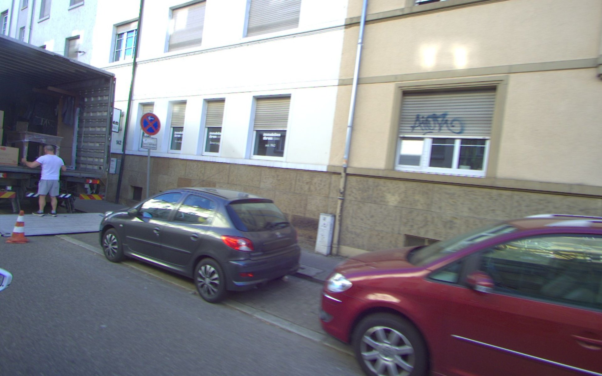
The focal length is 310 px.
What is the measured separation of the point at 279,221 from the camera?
475 cm

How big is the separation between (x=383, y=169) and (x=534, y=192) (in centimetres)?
275

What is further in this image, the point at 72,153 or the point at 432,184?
the point at 72,153

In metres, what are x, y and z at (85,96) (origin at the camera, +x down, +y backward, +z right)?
(-2.97, -9.52, -6.66)

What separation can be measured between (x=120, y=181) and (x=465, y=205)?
11.9 m

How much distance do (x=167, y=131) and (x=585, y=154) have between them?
11.3 m

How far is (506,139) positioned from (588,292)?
4027 mm

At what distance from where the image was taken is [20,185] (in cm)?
779

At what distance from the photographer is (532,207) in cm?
547

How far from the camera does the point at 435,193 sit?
20.7ft

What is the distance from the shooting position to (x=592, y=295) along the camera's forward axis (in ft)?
7.98

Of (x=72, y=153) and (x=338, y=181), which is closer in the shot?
(x=338, y=181)

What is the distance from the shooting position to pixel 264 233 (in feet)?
14.0

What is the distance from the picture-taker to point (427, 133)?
6634mm

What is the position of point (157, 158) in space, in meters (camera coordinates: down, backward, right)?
(-1.30, -10.99, -5.15)

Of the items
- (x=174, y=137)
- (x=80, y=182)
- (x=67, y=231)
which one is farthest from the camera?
(x=174, y=137)

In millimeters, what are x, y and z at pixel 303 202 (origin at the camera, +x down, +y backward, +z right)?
(140, -7843, 28)

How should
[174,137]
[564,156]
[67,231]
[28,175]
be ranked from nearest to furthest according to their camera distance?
[564,156], [67,231], [28,175], [174,137]

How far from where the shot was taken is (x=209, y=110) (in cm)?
1010

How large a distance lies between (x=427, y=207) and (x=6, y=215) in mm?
10784

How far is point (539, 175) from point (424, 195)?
76.7 inches

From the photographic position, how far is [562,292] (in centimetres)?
293

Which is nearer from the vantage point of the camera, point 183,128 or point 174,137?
point 183,128
